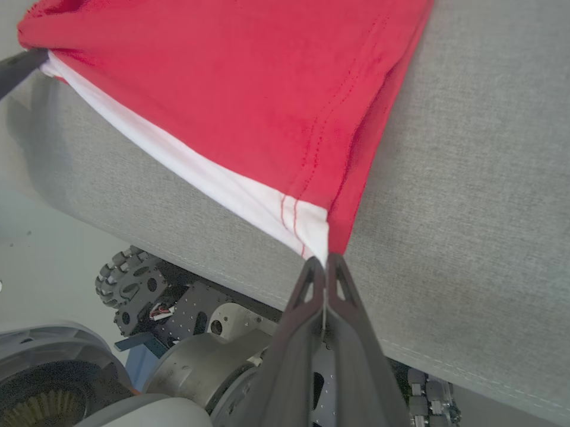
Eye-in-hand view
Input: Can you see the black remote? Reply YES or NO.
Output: NO.
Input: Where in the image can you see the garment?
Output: (225, 88)
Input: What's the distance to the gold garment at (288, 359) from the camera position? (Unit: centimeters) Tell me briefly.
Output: I'd need a view that shows the gold garment, and this one doesn't.
